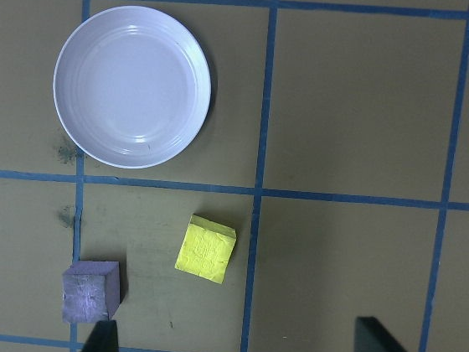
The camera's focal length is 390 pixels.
The physical width of the purple block comes out to 7 centimeters.
